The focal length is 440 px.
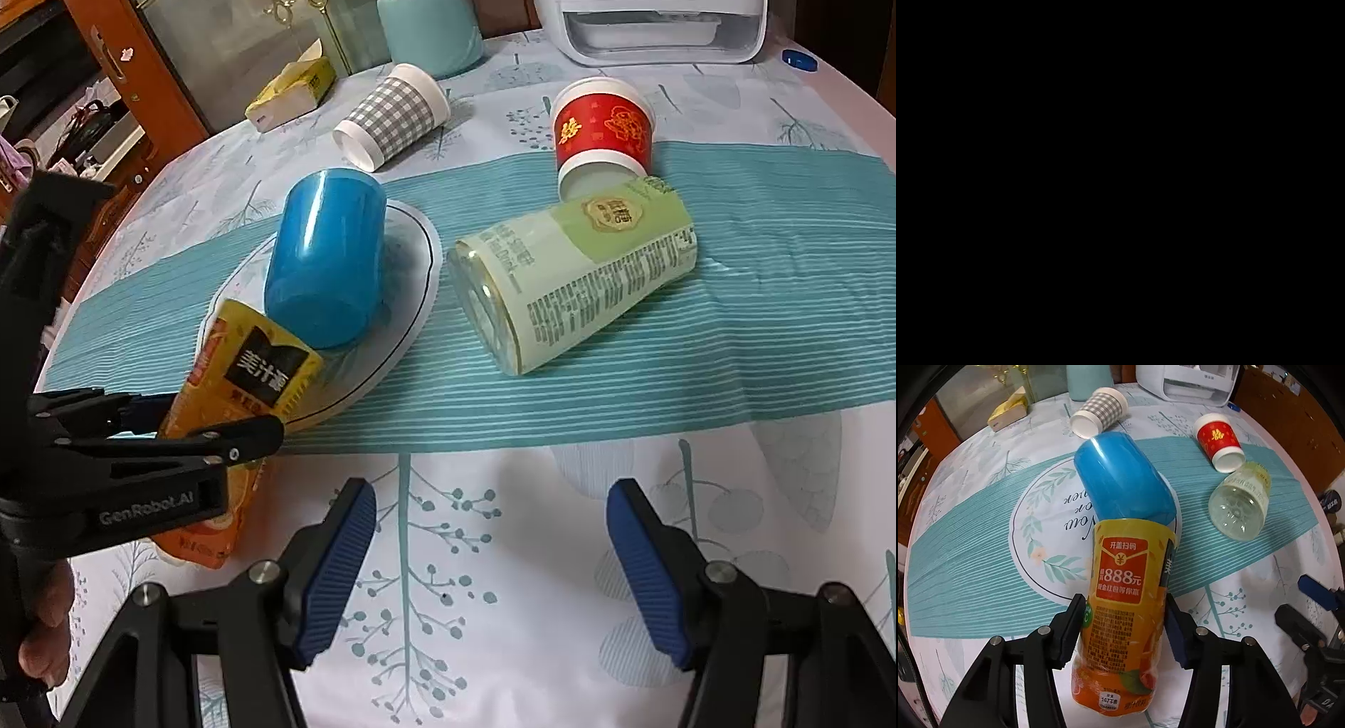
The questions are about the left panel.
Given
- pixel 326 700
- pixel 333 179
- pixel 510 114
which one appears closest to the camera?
pixel 326 700

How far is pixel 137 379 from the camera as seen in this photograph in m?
0.31

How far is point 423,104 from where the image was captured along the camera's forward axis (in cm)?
31.7

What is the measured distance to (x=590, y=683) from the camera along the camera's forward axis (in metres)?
0.13

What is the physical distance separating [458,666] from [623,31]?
534mm

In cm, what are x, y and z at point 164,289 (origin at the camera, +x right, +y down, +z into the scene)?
(-29.2, -7.6, 37.4)

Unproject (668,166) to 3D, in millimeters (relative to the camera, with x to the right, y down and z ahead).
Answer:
(151, -141, 256)

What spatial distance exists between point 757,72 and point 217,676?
694 mm

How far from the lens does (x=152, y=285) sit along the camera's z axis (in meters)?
0.39

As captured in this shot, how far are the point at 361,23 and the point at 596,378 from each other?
2.172ft

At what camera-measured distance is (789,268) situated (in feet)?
0.62

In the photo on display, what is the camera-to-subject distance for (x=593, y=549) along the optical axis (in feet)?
0.51

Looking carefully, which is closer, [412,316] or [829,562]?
[829,562]

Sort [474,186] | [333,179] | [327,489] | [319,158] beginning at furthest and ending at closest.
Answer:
1. [319,158]
2. [474,186]
3. [333,179]
4. [327,489]

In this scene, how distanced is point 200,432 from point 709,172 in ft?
1.11

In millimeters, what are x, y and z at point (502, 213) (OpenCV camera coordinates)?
(35, -99, 273)

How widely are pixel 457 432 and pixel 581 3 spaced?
407 mm

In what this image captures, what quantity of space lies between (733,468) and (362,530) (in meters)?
0.15

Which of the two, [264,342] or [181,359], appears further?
[181,359]

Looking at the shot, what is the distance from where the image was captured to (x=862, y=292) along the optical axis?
0.17m

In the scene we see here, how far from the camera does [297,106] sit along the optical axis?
1.619ft

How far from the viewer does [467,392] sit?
21.0 centimetres

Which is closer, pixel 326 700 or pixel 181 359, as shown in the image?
pixel 326 700
